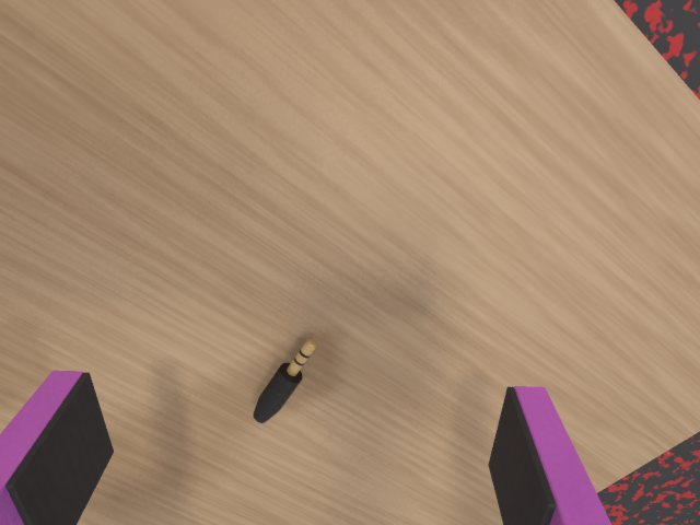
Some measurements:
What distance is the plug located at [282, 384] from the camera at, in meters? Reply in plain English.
I'd estimate 0.153 meters.

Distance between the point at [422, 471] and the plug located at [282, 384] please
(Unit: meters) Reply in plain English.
Just about 0.069 meters.

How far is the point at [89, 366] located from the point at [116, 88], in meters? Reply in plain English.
Around 0.089 meters, point to point.

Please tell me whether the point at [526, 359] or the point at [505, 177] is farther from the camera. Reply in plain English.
The more distant is the point at [526, 359].

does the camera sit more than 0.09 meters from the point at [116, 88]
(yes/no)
Yes.

